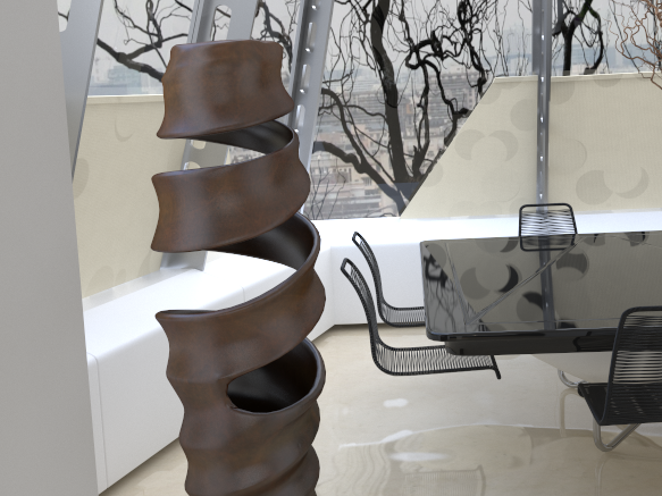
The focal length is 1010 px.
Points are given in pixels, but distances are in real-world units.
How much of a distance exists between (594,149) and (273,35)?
249cm

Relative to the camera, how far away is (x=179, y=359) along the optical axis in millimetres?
2806

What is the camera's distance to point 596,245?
5660 mm

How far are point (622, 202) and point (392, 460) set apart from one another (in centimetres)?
362

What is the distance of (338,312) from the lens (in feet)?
23.7

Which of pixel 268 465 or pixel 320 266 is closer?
pixel 268 465

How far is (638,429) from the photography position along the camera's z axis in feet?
15.9

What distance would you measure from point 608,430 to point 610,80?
3.06 m

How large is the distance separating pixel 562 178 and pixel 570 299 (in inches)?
128

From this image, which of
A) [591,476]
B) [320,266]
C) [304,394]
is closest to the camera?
[304,394]

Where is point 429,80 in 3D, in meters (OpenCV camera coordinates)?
(0.71, -1.21, 7.19)

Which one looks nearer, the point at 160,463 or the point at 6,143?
the point at 6,143

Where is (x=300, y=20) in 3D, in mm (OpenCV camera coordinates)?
(-213, -1578, 6957)

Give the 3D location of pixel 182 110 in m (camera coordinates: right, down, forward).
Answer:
(-0.40, -0.37, 2.72)

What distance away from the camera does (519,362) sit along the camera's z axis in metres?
6.16

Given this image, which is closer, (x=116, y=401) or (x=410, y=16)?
(x=116, y=401)

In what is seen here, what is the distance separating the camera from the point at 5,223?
6.93 ft

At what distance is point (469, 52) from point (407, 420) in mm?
3015

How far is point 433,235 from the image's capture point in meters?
7.15

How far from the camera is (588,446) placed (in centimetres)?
467

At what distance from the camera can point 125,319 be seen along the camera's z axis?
4.75 meters

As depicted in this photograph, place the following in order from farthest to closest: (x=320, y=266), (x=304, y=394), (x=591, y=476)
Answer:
(x=320, y=266) → (x=591, y=476) → (x=304, y=394)

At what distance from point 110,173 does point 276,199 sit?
7.92 feet
